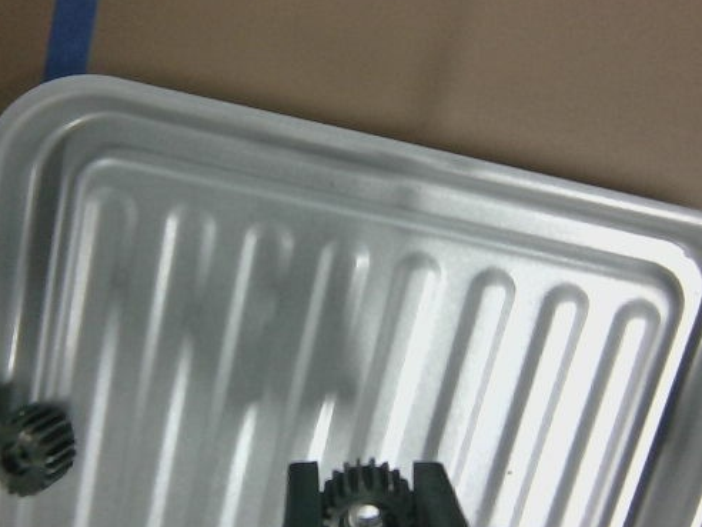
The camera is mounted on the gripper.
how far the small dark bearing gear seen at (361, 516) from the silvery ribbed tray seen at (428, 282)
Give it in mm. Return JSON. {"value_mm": 64}
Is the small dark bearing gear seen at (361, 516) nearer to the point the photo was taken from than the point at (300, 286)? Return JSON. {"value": true}
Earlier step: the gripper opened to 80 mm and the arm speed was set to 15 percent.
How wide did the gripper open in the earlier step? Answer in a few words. 80 mm
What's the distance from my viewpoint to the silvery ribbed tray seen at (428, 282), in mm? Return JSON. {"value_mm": 177}
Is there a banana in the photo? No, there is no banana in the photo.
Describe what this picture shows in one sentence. A gripper at the bottom edge has a small dark gear between its fingers above a silvery ribbed metal tray, with another dark gear at the left and a brown surface with a strip of blue behind.
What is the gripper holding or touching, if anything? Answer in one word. Gear
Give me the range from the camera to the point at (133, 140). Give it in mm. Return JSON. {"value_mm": 164}
